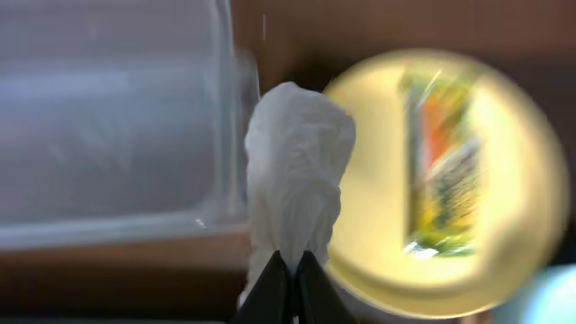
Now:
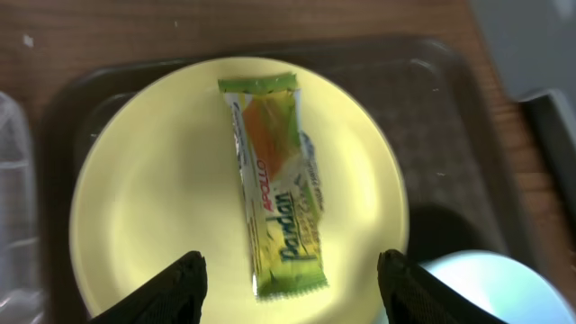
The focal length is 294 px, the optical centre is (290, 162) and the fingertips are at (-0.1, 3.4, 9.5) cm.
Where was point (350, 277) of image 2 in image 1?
[489, 257]
